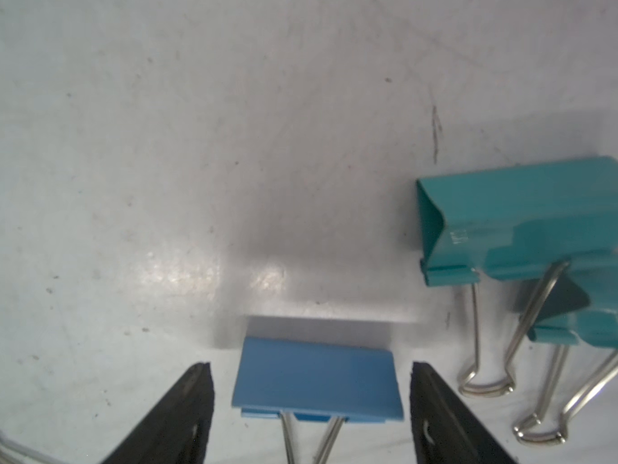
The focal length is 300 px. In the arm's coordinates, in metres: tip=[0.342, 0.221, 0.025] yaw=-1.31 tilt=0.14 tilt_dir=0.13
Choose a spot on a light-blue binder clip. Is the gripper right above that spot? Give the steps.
Light-blue binder clip: at (317, 381)
Going straight down, the gripper lands at: (313, 380)
Offset right in the picture ≈ 0.001 m
Offset up in the picture ≈ 0.002 m
Picture right, in the arm's axes = (cos(yaw), sin(yaw)) = (cos(-1.31), sin(-1.31)) = (0.258, -0.966)
Picture up, in the arm's axes = (-sin(yaw), cos(yaw)) = (0.966, 0.258)
Move = offset right * picture right + offset up * picture up = 0.001 * (0.258, -0.966) + 0.002 * (0.966, 0.258) = (0.002, 0.000) m
Target = tip + move = (0.342, 0.221) + (0.002, 0.000) = (0.344, 0.221) m
Length of the move = sqrt(0.002^2 + 0.000^2) = 0.002 m
Lined up (within 0.02 m)? 0.002 < 0.02, so yes
